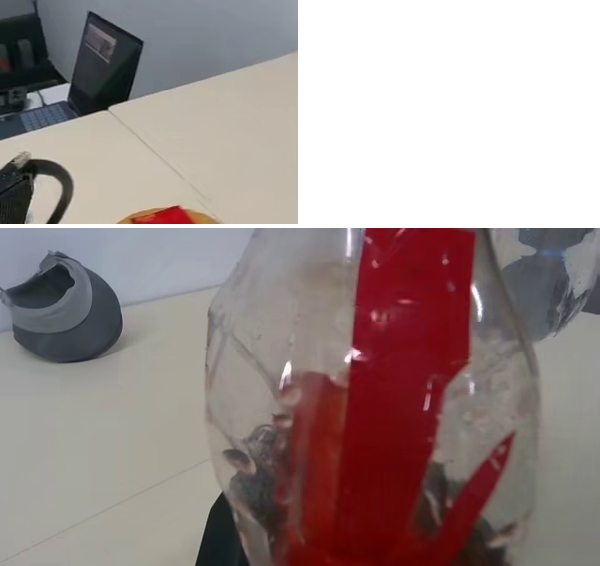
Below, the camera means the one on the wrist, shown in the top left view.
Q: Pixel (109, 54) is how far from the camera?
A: 931 mm
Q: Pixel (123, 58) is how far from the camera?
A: 881 mm
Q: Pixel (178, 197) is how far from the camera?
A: 464 mm
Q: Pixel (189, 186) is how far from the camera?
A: 482 mm
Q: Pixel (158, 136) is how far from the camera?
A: 594 mm
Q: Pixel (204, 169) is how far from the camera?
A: 509 mm
